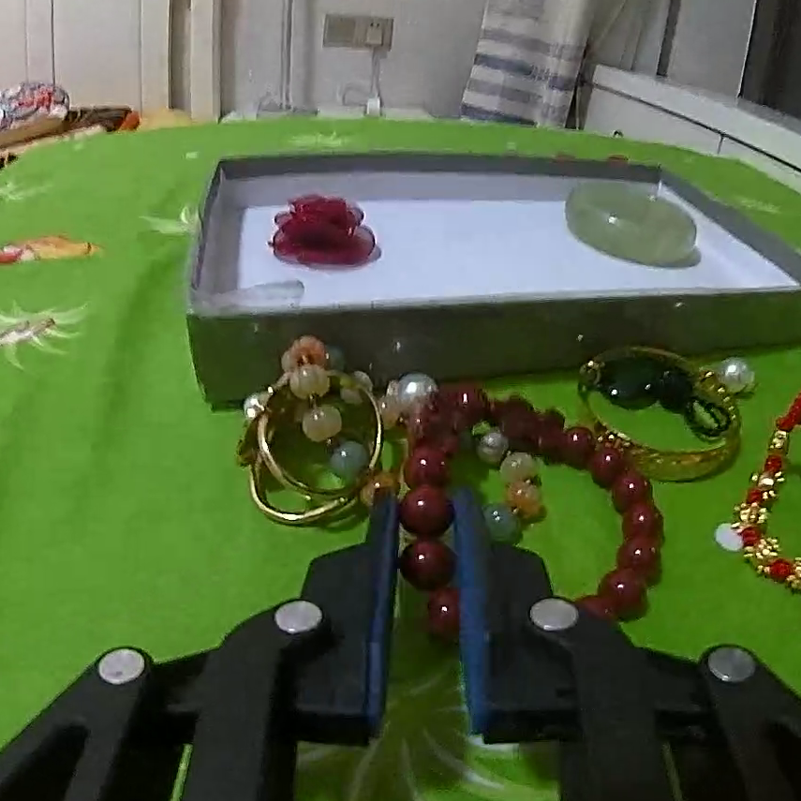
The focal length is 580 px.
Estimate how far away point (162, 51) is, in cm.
113.8
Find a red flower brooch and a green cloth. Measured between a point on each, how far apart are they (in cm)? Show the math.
Red flower brooch: pixel (322, 231), depth ≈ 24.3 cm
Green cloth: pixel (46, 507), depth ≈ 13.0 cm
Difference across the image ≈ 11.3 cm
Depth difference = 24.3 - 13.0 = 11.3 cm
Straight-line distance = √(difference across the image² + depth difference²) = √(11.3² + 11.3²) = 16.0 cm
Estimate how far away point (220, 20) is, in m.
1.157
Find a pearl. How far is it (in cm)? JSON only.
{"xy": [494, 443], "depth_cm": 16.0}
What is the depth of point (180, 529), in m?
0.133
